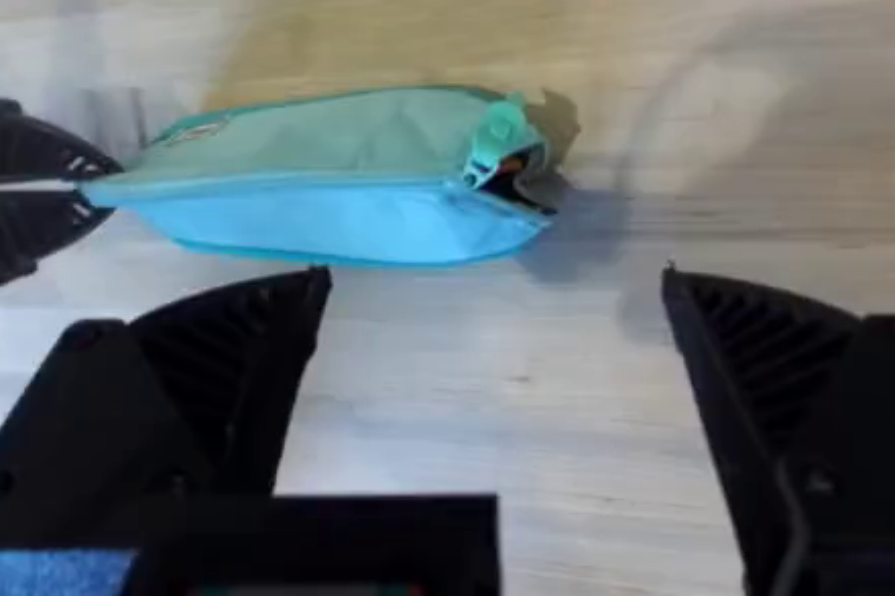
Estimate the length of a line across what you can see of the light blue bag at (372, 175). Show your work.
Actual size ≈ 20.2 cm
Opposite edges: (108, 175), (535, 175)
Apparent size = 535 - 108 = 427 px
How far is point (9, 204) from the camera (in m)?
0.343
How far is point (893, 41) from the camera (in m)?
0.327
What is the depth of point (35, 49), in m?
0.462
